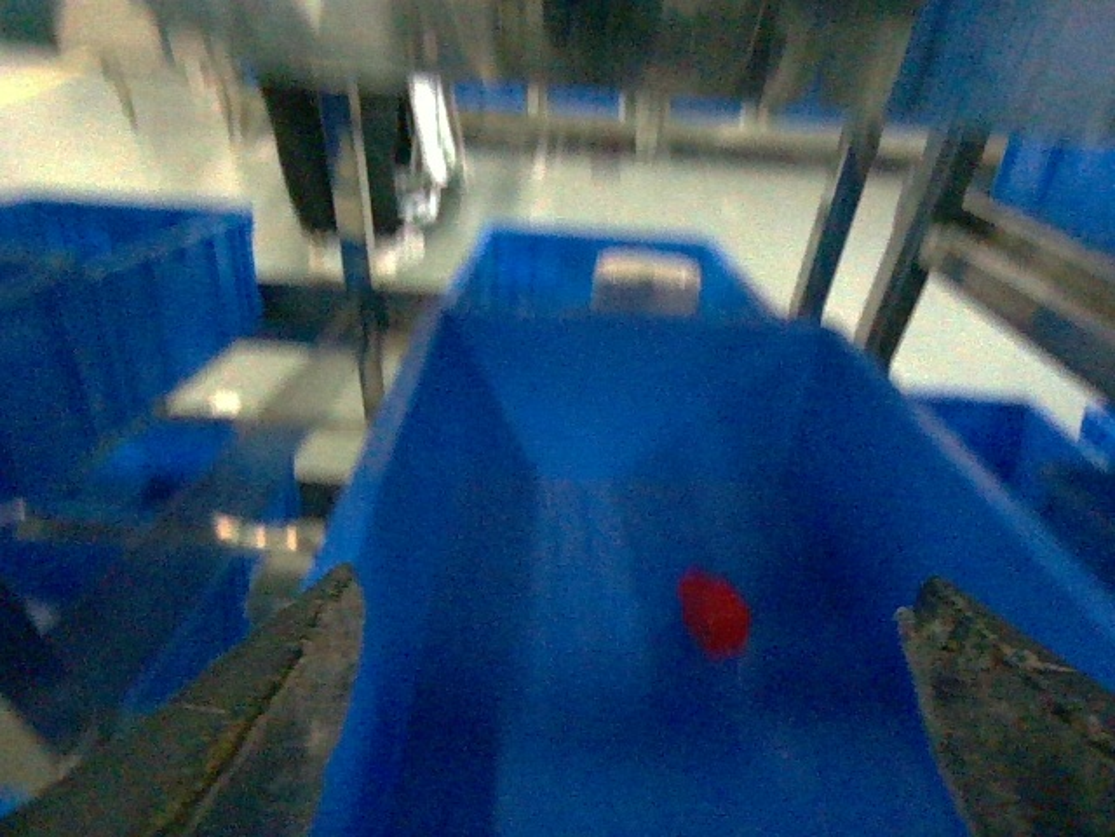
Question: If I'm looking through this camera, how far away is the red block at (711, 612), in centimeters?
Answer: approx. 49 cm

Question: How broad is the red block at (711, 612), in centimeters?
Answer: approx. 5 cm

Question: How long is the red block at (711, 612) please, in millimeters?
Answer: approx. 66 mm

